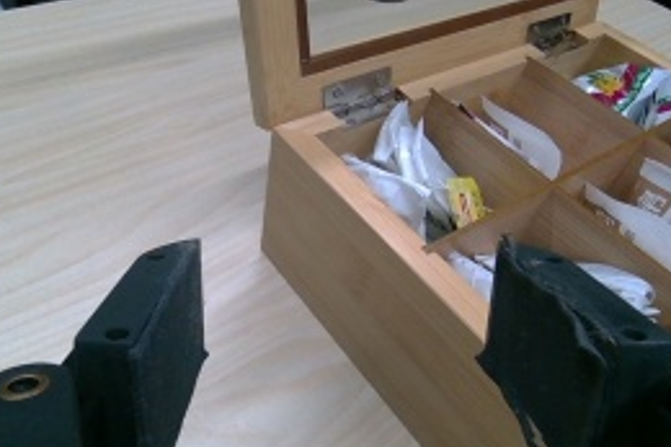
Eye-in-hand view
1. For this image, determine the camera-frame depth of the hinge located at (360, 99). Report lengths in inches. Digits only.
9.5
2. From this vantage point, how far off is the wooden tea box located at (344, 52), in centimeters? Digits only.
23.4
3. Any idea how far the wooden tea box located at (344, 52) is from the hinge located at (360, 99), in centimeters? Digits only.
2.0
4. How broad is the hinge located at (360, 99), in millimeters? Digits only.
18
